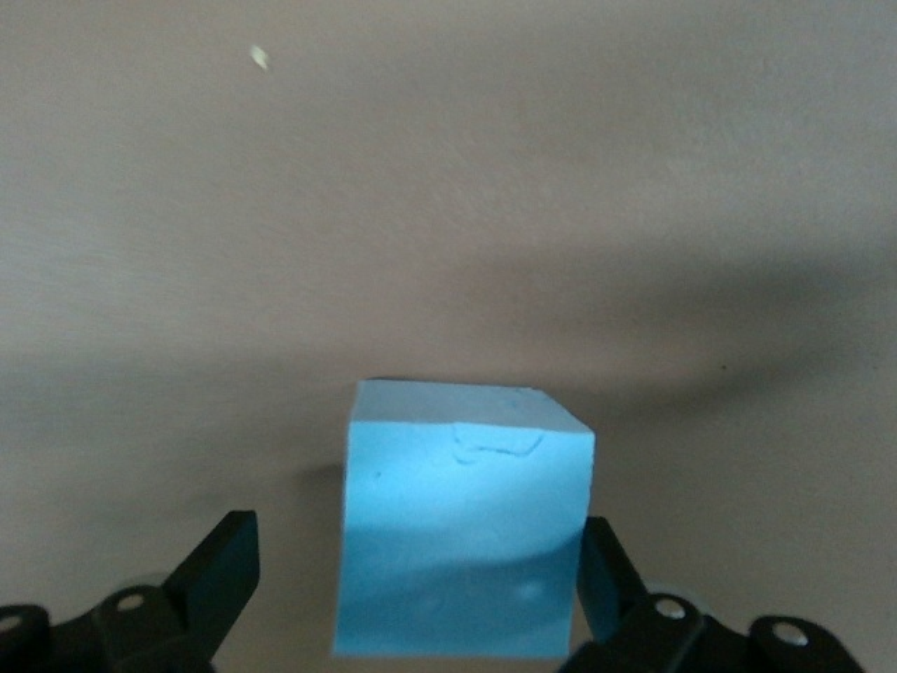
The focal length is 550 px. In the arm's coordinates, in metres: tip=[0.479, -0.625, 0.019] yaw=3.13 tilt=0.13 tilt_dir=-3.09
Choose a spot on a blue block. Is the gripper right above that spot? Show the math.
Blue block: at (468, 477)
Spot straight below the gripper: (418, 548)
Gap right in the picture ≈ 0.012 m
Gap up in the picture ≈ 0.031 m
Picture right, in the arm's axes = (cos(yaw), sin(yaw)) = (cos(3.13), sin(3.13)) = (-1.000, 0.012)
Picture up, in the arm's axes = (-sin(yaw), cos(yaw)) = (-0.012, -1.000)
Move = gap right · picture right + gap up · picture up = 0.012 · (-1.000, 0.012) + 0.031 · (-0.012, -1.000) = (-0.012, -0.031) m
Target = tip + move = (0.479, -0.625) + (-0.012, -0.031) = (0.467, -0.656) m
Distance to move = √((-0.012)² + (-0.031)²) = 0.033 m
Lined up (within 0.02 m)? 0.033 ≥ 0.02, so no
